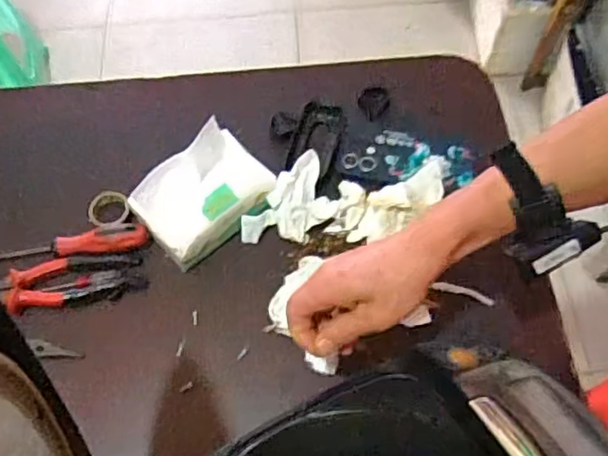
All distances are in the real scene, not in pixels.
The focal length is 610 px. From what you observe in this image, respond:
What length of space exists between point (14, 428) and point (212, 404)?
30.2cm

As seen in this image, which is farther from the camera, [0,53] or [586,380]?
[0,53]

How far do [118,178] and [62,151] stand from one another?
86 mm

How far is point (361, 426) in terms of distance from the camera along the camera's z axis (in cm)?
50.6

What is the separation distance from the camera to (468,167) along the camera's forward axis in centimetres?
72.1

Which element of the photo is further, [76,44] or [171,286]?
[76,44]

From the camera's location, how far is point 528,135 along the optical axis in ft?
5.344

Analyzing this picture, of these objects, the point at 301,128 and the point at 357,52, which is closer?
the point at 301,128

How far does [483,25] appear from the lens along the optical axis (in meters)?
1.720

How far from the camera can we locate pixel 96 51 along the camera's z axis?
1905mm

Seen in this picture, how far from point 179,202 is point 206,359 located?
16.5 cm

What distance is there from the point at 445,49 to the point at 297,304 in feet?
5.739

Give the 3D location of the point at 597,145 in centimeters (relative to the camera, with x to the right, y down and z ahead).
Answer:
(20.9, -5.9, 43.6)

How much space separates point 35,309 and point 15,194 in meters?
0.310

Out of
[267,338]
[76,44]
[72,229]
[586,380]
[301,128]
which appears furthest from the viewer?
[76,44]

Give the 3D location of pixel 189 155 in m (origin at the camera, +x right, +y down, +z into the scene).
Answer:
(-0.124, -0.078, 0.662)

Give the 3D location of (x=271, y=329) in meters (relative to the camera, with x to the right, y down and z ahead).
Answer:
(-0.034, 0.106, 0.637)

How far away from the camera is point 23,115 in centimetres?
82.9

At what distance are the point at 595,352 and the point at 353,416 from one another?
106.5cm

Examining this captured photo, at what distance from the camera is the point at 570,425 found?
0.439m

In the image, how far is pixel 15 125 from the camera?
2.744 feet

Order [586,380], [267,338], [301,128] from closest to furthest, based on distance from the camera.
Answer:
[267,338], [301,128], [586,380]

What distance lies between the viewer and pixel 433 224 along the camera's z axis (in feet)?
1.557
